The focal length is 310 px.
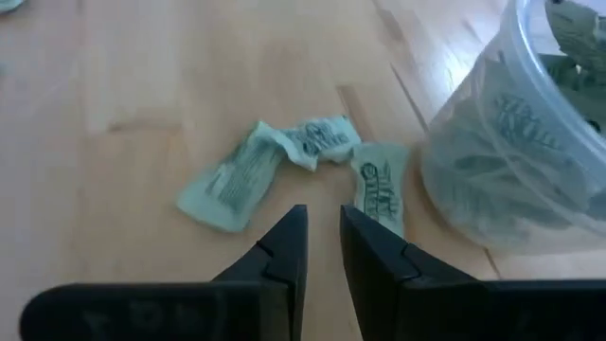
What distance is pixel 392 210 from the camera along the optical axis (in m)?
0.146

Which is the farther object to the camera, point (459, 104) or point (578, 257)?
point (578, 257)

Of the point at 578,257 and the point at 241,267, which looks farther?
the point at 578,257

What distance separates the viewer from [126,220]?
0.127 metres

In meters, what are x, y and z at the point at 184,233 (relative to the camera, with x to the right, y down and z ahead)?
(-0.049, 0.027, 0.129)

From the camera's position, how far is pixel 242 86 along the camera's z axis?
170 millimetres

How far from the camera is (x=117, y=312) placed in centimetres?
3.6

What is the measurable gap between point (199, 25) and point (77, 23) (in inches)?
2.52

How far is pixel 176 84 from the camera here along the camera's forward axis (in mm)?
162

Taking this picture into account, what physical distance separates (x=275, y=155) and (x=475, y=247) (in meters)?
0.109

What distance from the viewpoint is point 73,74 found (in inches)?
6.01

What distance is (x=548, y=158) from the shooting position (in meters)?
0.088

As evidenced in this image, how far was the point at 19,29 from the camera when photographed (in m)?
0.158

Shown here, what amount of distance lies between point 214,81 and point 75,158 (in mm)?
75

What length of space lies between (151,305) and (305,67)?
168mm

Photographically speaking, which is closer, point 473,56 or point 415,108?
point 415,108

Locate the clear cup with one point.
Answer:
(521, 162)

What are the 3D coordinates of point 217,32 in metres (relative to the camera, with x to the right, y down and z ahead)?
(-0.050, -0.081, 0.183)
